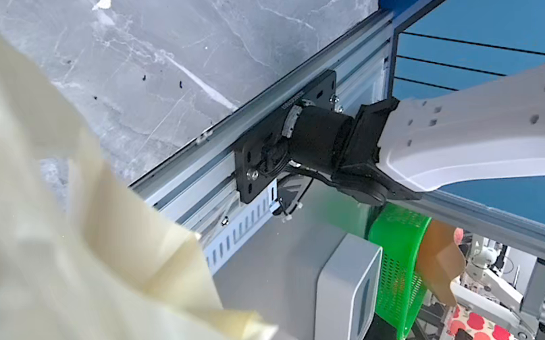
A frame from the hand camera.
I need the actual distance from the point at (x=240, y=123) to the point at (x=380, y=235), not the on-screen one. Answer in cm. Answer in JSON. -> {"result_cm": 55.5}
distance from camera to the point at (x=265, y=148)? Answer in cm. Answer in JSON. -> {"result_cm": 46.1}
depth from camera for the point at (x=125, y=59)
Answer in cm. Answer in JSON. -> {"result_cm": 27.8}
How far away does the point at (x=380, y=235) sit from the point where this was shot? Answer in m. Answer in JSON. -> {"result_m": 0.895}
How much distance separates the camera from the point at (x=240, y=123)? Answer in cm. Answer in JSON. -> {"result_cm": 41.4}
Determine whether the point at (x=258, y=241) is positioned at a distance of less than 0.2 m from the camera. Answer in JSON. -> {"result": false}
